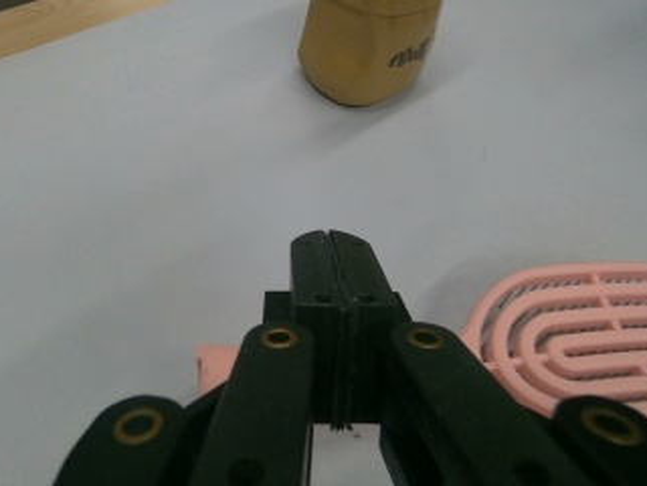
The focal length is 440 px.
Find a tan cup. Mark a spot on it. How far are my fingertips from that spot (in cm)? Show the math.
Where the fingertips would meet: at (318, 272), depth ≈ 11.4 cm
Tan cup: at (364, 45), depth ≈ 24.4 cm
Forward = object depth - fingertip depth = 24.4 - 11.4 = 13.0 cm
Right of the fingertips ≈ 3.7 cm
Down from the fingertips ≈ -11.8 cm
Total distance = sqrt(forward^2 + right^2 + down^2) = sqrt(13.0^2 + 3.7^2 + (-11.8)^2) = 17.9 cm
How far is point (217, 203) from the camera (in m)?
0.233
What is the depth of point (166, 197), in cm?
23.4
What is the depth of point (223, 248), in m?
0.218
